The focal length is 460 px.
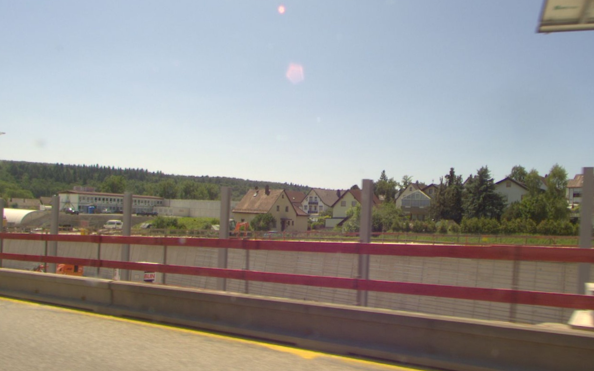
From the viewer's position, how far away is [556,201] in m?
62.8

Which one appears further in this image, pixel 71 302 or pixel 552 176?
pixel 552 176

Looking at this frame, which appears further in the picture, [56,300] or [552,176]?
[552,176]

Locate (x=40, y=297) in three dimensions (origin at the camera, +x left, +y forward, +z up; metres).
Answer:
(4.62, 8.51, -1.96)

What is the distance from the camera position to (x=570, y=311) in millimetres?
26395

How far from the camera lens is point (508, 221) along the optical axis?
61941 mm

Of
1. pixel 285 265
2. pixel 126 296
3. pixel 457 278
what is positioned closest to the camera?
pixel 126 296

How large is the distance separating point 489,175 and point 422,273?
4412 cm

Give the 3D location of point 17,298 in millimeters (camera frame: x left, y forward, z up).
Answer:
(5224, 8844, -2048)

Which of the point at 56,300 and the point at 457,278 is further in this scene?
the point at 457,278

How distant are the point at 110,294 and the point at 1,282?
144 inches

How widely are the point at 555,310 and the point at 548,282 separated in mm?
1685

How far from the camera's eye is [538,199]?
60.6 m

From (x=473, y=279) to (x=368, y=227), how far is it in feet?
71.0

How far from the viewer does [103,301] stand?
7595mm

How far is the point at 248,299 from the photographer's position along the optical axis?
40679 mm

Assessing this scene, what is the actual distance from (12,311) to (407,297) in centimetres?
2834

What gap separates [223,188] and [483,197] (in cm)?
6199

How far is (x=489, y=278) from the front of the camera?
29.6 m

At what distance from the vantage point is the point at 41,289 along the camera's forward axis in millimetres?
8684

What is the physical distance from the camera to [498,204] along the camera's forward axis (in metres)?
68.9

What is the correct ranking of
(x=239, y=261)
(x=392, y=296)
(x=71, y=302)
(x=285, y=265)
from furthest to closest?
(x=239, y=261) → (x=285, y=265) → (x=392, y=296) → (x=71, y=302)

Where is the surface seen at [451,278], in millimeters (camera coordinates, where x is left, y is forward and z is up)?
(-10780, 30924, -6204)
